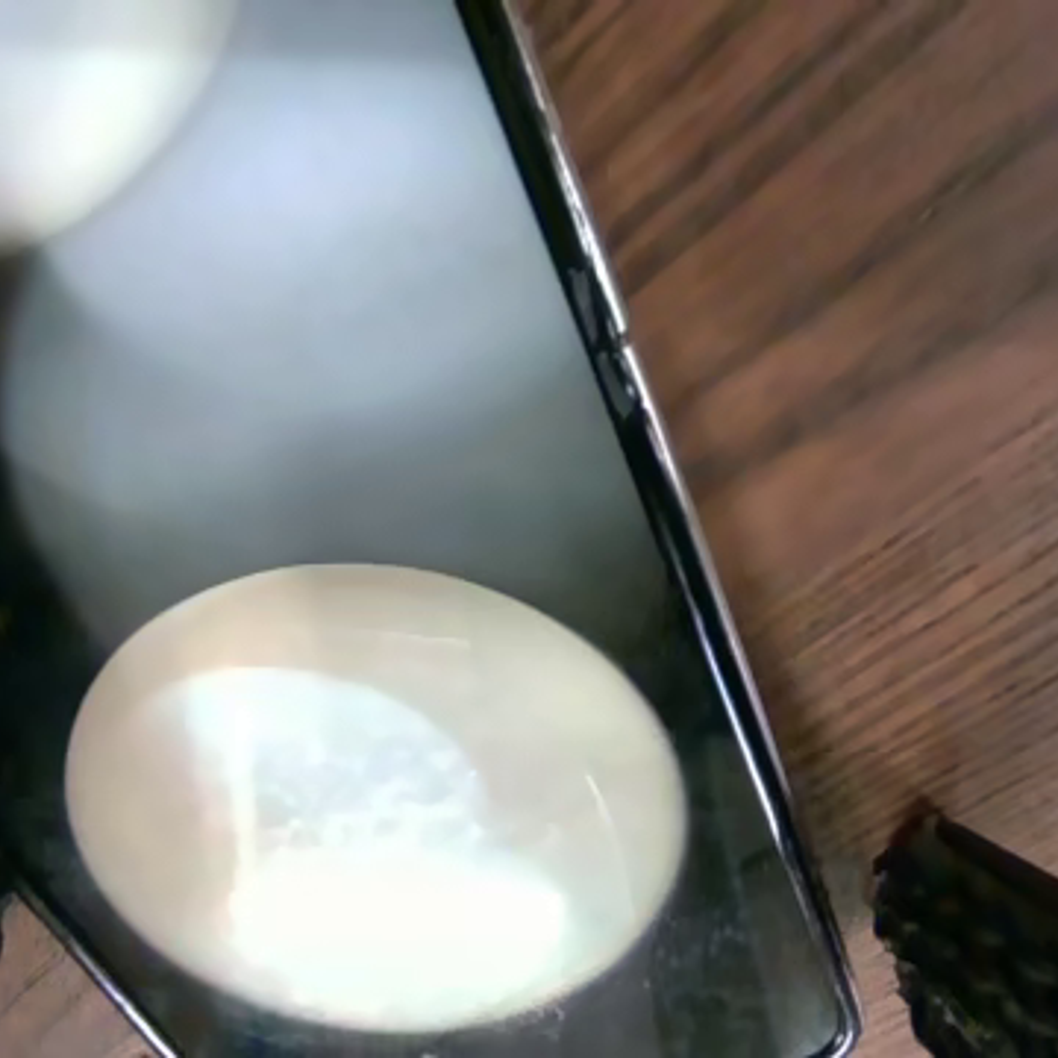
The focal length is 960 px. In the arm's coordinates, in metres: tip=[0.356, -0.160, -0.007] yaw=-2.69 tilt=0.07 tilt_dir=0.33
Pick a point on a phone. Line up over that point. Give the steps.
Phone: pixel (292, 368)
Going straight down, the gripper lands at: (456, 867)
Gap right in the image ~ -0.013 m
Gap up in the image ~ 0.052 m
Image right, in the arm's axes = (cos(yaw), sin(yaw)) = (cos(-2.69), sin(-2.69)) = (-0.900, -0.436)
Image up, in the arm's axes = (-sin(yaw), cos(yaw)) = (0.436, -0.900)
Move = gap right * image right + gap up * image up = -0.013 * (-0.900, -0.436) + 0.052 * (0.436, -0.900) = (0.034, -0.041) m
Target = tip + move = (0.356, -0.160) + (0.034, -0.041) = (0.390, -0.201) m
Distance to move = sqrt(0.034**2 + (-0.041)**2) = 0.053 m
Lined up to begin with (within 0.02 m)? 0.053 >= 0.02, so no
